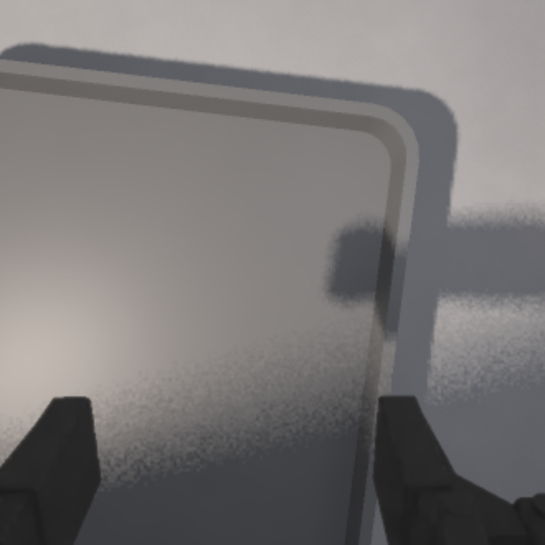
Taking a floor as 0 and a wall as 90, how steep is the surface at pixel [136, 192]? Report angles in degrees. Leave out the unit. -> 0
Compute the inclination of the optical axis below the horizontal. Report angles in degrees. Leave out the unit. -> 85
